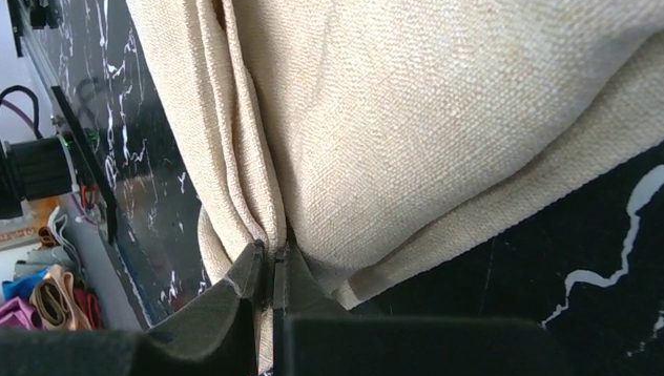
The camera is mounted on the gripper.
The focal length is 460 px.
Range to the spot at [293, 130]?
Approx. 13.5 cm
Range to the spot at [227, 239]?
Approx. 15.3 cm
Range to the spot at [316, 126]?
Approx. 12.4 cm
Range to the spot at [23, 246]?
Approx. 74.5 cm
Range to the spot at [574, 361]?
Approx. 9.8 cm
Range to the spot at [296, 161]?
Approx. 13.4 cm
